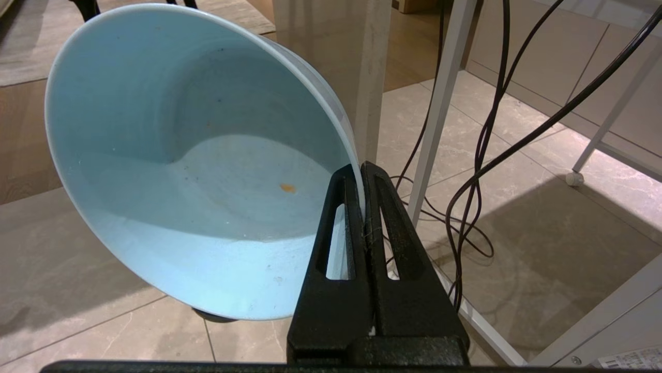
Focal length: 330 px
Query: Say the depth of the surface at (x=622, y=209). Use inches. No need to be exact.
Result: 42
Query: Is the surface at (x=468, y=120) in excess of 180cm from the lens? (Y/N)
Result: N
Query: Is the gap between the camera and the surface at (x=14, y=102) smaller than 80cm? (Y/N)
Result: N
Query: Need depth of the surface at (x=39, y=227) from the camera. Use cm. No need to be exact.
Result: 104
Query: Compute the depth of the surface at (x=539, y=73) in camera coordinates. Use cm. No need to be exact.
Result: 141
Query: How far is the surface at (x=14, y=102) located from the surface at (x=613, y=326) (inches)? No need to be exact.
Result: 93
